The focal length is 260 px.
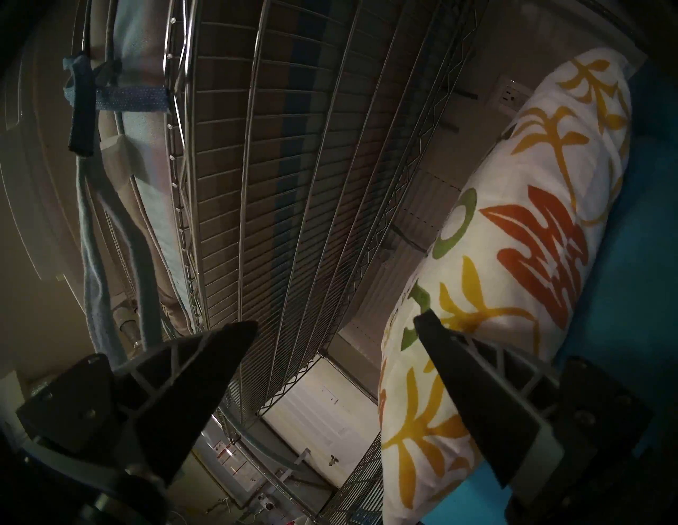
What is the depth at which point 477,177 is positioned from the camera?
0.548 feet

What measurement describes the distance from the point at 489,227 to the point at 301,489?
2.57 m

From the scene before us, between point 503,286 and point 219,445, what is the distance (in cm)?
262.3

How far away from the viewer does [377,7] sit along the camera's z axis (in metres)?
0.20

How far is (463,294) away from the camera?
13.3cm

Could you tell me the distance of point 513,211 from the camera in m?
0.13

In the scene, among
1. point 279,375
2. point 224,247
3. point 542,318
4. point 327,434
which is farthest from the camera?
point 327,434

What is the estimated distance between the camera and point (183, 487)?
1.93 metres

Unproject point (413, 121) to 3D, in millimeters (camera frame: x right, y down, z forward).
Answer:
(129, -226, 413)

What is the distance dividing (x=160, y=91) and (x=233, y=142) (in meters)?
0.06

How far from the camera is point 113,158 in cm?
17.5

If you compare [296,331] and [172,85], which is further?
[296,331]

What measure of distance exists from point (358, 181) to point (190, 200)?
0.27m

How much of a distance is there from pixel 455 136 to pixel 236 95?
490 mm

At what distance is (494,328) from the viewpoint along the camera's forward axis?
0.12 m

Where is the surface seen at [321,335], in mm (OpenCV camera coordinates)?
(-46, 259, 839)

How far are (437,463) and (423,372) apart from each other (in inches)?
1.73

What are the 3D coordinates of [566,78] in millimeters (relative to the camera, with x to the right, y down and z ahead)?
(153, -118, 129)

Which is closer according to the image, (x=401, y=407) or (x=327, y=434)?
(x=401, y=407)

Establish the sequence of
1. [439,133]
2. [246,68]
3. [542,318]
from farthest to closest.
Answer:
1. [439,133]
2. [246,68]
3. [542,318]

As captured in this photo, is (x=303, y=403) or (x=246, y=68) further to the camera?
(x=303, y=403)

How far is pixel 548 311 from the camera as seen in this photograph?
0.12m

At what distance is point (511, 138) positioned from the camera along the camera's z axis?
0.485ft
